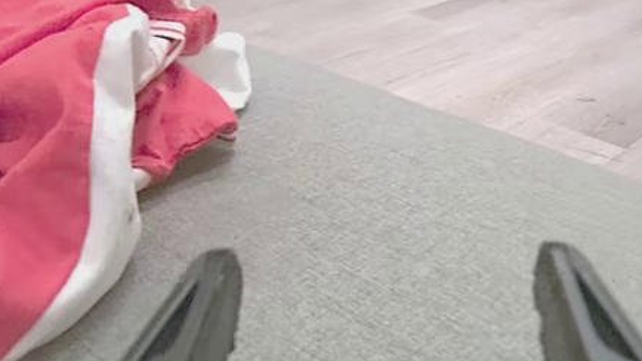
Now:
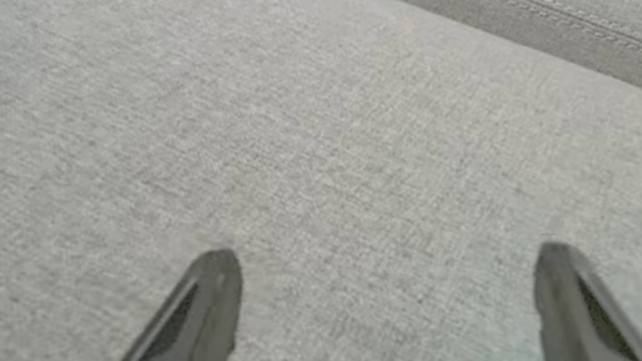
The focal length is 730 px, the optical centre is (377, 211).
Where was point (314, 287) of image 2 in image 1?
out of view
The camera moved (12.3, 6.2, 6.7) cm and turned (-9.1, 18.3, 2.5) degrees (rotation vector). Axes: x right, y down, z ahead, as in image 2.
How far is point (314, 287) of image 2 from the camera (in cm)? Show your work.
Same point in image 1: out of view, so can't triangulate
Depth by eye ≈ 13.6 cm
